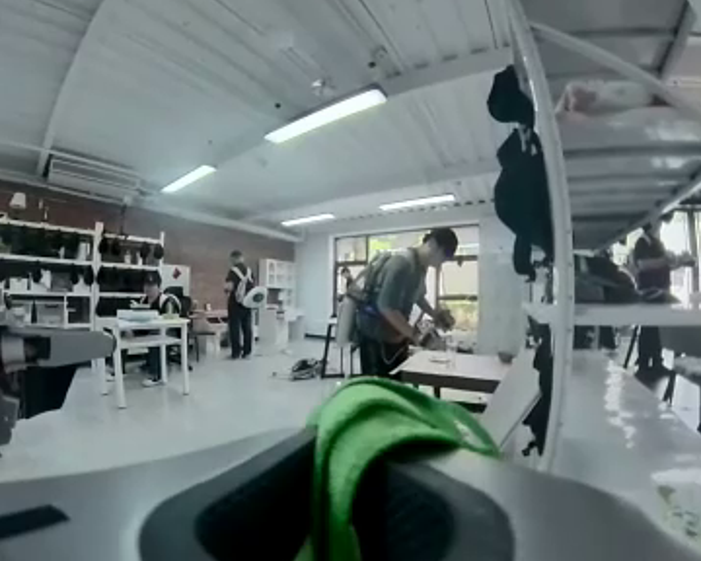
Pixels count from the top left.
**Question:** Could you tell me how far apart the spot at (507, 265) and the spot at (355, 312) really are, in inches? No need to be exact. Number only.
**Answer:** 151

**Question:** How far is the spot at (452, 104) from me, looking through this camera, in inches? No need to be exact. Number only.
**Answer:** 102

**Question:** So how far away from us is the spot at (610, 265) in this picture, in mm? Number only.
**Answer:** 1146

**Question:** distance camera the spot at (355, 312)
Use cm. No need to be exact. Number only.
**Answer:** 202

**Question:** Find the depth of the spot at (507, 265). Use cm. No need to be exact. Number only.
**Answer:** 473

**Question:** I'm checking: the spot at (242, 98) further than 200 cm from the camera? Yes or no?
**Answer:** Yes

